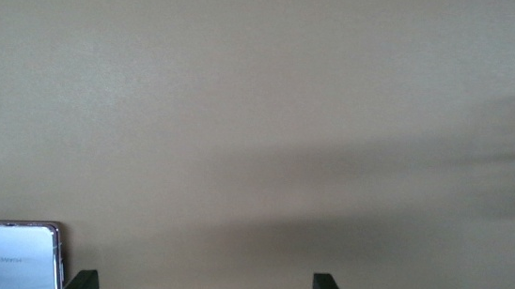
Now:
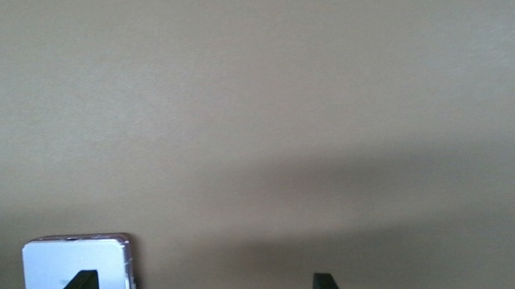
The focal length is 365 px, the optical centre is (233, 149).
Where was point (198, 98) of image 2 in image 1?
[124, 115]
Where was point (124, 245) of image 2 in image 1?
[54, 232]
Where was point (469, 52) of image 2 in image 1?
[348, 94]
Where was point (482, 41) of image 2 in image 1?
[359, 86]
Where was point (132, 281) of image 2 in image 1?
[59, 262]
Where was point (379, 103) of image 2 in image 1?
[272, 130]
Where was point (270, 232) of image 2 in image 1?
[177, 228]
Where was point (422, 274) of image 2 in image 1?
[298, 270]
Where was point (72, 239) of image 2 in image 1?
[11, 225]
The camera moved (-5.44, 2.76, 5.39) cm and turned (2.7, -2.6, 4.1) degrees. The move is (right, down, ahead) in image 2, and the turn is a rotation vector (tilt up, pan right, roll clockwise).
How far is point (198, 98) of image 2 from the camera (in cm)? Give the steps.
In image 1: (124, 115)
Lens distortion: small
With the camera's turn undone = (124, 115) rotated by (-2.7, 2.6, -4.1) degrees = (141, 140)
Parallax in x = 141 − 198 = -57 px
Pixels from centre = 141 − 233 = -92 px
Depth = (focal length × move right − pixels from centre × move ahead) ÷ parallax = (365 × (-5.44) − (-92) × 5.39) ÷ (-57) = (-1985.6 − (-495.88)) ÷ (-57) = -1489.72 ÷ (-57) = 26.1 cm
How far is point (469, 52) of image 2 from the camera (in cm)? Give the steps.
In image 1: (348, 94)
Lens distortion: small
With the camera's turn undone = (348, 94) rotated by (-2.7, 2.6, -4.1) degrees = (362, 102)
Parallax in x = 362 − 469 = -107 px
Pixels from centre = 362 − 233 = 129 px
Depth = (focal length × move right − pixels from centre × move ahead) ÷ parallax = (365 × (-5.44) − 129 × 5.39) ÷ (-107) = (-1985.6 − 695.31) ÷ (-107) = -2680.91 ÷ (-107) = 25.1 cm
